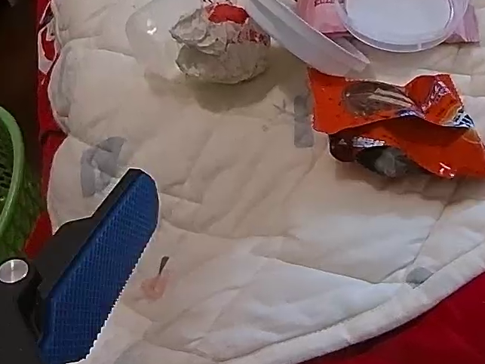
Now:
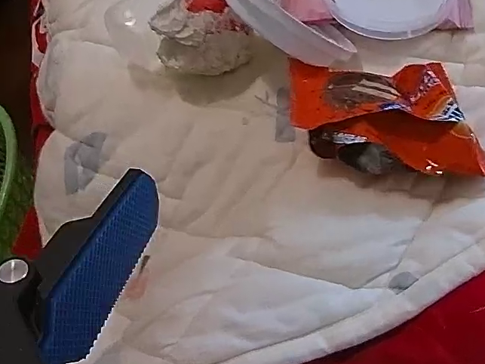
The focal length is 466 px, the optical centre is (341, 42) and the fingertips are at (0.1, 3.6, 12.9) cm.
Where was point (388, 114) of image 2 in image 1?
[404, 119]
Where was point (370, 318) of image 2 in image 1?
[390, 310]
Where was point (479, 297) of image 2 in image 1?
out of view
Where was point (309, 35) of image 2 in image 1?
[329, 46]
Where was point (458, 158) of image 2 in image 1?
[468, 162]
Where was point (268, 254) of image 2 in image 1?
[291, 252]
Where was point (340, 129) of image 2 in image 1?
[359, 134]
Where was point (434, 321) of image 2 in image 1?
[449, 312]
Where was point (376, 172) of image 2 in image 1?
[391, 175]
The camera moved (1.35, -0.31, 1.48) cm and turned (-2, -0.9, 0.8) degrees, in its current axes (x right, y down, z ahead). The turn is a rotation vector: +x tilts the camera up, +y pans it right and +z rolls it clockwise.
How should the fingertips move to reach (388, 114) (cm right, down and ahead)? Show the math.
Match in image 1: (404, 119)
Lens distortion: small
Corrected for the turn = (404, 119) rotated by (2, 0.9, -0.8) degrees = (412, 102)
Parallax in x = 412 − 388 = 24 px
Pixels from centre = 412 − 341 = 71 px
Depth = (focal length × move right − pixels from centre × move ahead) / parallax = (466 × 1.35 − 71 × 1.48) / 24 = (629.1 − 105.08) / 24 = 524.02 / 24 = 21.8 cm
Right of the camera = (x − centre x) × depth / focal length = (388 − 341) × 21.8 / 466 = 2.2 cm
Down from the camera = (y − centre y) × depth / focal length = (114 − 42) × 21.8 / 466 = 3.4 cm
From the fingertips = (right, down, depth) − fingertips = (2.2, 3.4, 21.8) − (0.1, 3.6, 12.9) = (2.1, -0.2, 8.9) cm
Between the fingers? no
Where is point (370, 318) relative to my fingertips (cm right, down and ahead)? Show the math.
Match in image 1: (390, 310)
Lens distortion: too large to triangulate
Estimated depth ≈ 16.6 cm
Right of the camera ≈ 1.2 cm
Down from the camera ≈ 11.2 cm
From the fingertips = (right, down, depth) − fingertips = (1.2, 11.2, 16.6) − (0.1, 3.6, 12.9) = (1.1, 7.6, 3.7) cm
Between the fingers? no
